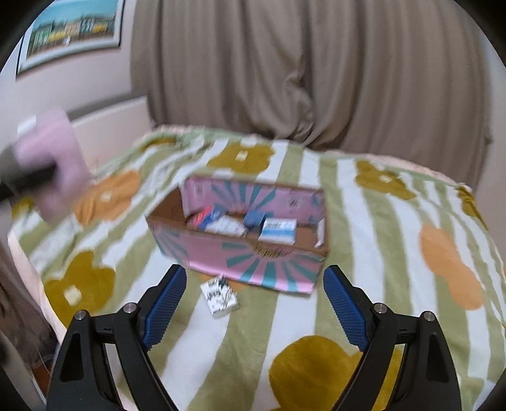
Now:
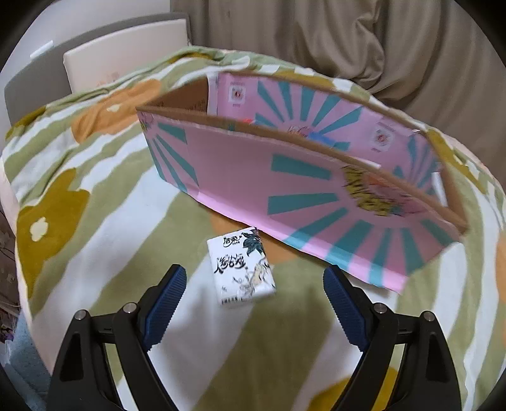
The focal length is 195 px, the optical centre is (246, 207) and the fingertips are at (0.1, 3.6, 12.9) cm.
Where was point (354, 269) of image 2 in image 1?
[279, 286]
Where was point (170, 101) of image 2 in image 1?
[160, 207]
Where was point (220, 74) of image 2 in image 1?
[185, 181]
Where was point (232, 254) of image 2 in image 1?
[214, 289]
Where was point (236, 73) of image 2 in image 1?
[196, 178]
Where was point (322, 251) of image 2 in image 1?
[259, 280]
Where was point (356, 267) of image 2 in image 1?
[280, 284]
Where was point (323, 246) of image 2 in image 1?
[259, 278]
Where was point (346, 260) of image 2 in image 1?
[273, 282]
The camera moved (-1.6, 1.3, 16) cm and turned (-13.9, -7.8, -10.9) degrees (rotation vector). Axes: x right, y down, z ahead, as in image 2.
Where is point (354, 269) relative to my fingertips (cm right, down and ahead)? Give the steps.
Same point in image 1: (279, 286)
Lens distortion: too large to triangulate
Depth ≈ 13.8 cm
Right of the camera ≈ 8.9 cm
Down from the camera ≈ 5.1 cm
Offset = (right, down, depth) - fingertips = (8.9, 5.1, 13.8) - (0.1, 3.6, 12.9) = (8.8, 1.5, 0.9) cm
Would the fingertips close on that exact spot? no
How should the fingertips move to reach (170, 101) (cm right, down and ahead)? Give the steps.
Same point in image 1: (160, 207)
Lens distortion: too large to triangulate
Depth ≈ 17.7 cm
Right of the camera ≈ -8.3 cm
Down from the camera ≈ -11.5 cm
Offset = (right, down, depth) - fingertips = (-8.3, -11.5, 17.7) - (0.1, 3.6, 12.9) = (-8.4, -15.1, 4.8) cm
Would the fingertips close on that exact spot? no
